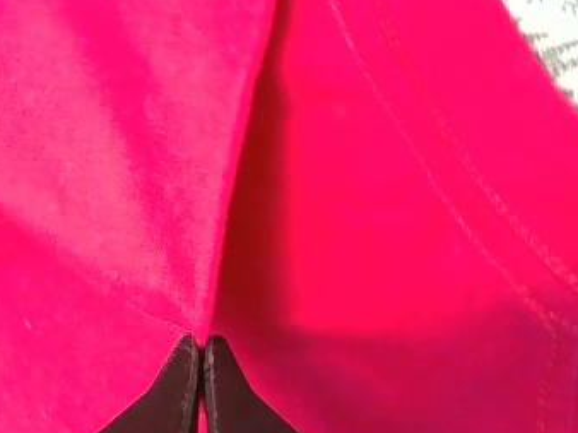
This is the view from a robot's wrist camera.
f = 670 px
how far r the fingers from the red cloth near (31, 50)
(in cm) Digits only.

10.7

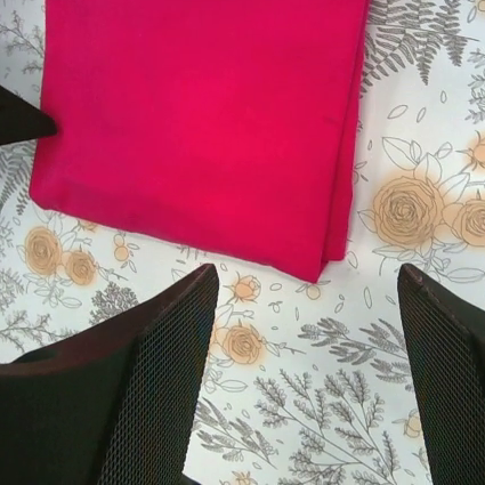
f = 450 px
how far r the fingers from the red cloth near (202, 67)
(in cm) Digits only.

18.6

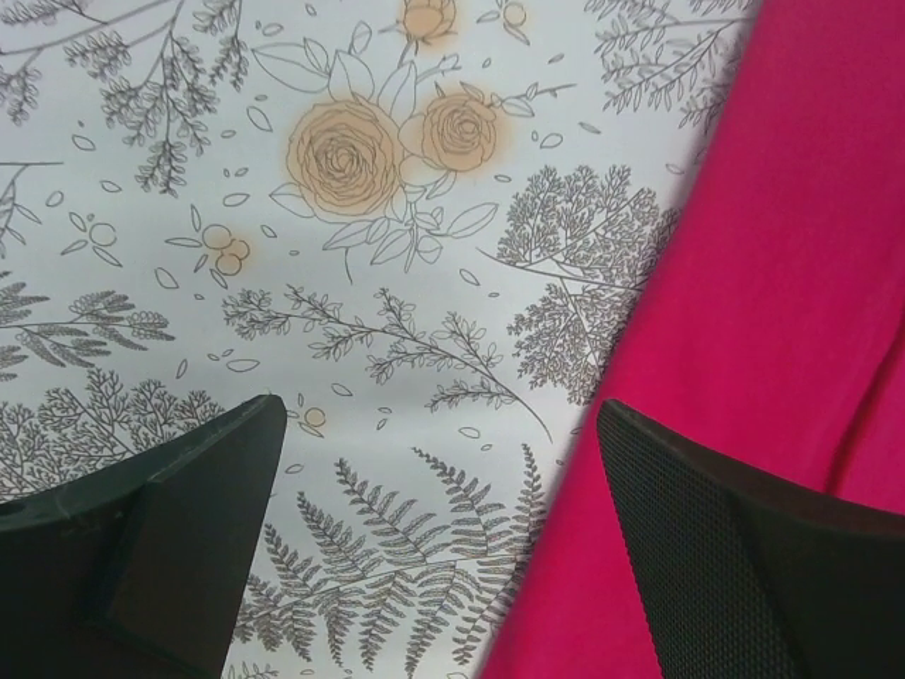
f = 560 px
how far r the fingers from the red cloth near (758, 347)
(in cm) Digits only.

14.5

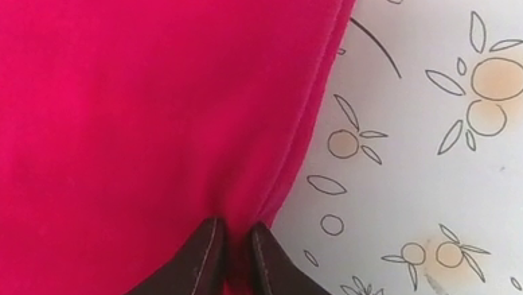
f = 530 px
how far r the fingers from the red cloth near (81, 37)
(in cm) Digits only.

7.9

